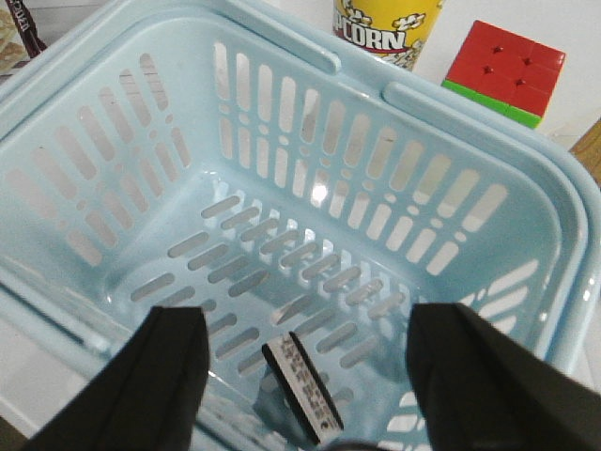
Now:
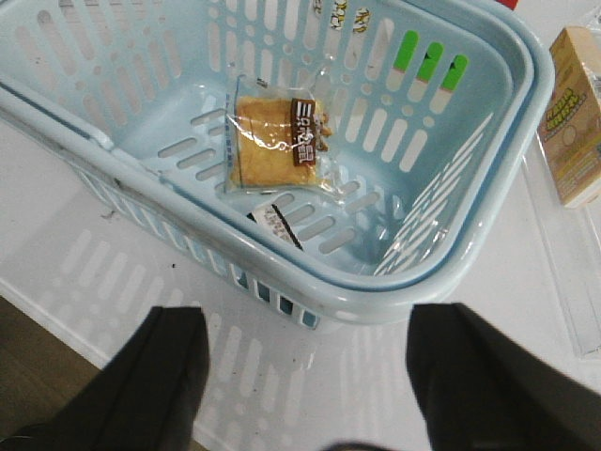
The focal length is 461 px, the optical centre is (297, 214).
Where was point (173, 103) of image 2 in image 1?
[182, 193]
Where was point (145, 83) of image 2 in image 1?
[152, 182]
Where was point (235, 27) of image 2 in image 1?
[247, 124]
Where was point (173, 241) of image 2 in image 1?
hidden
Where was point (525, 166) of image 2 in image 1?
hidden
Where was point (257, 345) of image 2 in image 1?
out of view
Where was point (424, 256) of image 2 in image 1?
out of view
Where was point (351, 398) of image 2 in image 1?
out of view
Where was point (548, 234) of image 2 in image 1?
[589, 337]
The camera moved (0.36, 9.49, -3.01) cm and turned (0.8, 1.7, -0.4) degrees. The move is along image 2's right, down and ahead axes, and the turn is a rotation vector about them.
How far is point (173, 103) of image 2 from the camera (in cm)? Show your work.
Match in image 1: (182, 193)
Lens distortion: small
Corrected for the turn = (182, 193) rotated by (-0.8, -1.7, 0.4) degrees = (168, 198)
Parallax in y = 198 - 103 = 95 px
Pixels from centre = 198 - 214 = -16 px
Depth = (focal length × move down - pixels from centre × move ahead) / parallax = (461 × 9.49 - (-16) × (-3.01)) / 95 = (4374.89 - 48.16) / 95 = 4326.73 / 95 = 45.5 cm
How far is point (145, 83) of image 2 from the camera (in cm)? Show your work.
Match in image 1: (152, 182)
Lens distortion: small
Corrected for the turn = (152, 182) rotated by (-0.8, -1.7, 0.4) degrees = (137, 187)
Parallax in y = 187 - 83 = 104 px
Pixels from centre = 187 - 214 = -27 px
Depth = (focal length × move down - pixels from centre × move ahead) / parallax = (461 × 9.49 - (-27) × (-3.01)) / 104 = (4374.89 - 81.27) / 104 = 4293.62 / 104 = 41.3 cm
